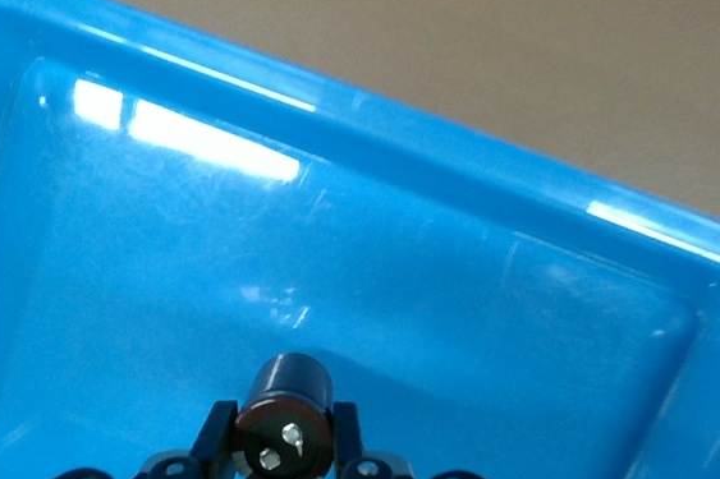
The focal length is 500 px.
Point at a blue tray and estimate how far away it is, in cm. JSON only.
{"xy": [152, 206], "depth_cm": 20.0}
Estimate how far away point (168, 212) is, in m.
0.199
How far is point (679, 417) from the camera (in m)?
0.187
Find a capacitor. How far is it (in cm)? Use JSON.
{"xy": [283, 434], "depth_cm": 15.2}
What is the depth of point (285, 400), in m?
0.154
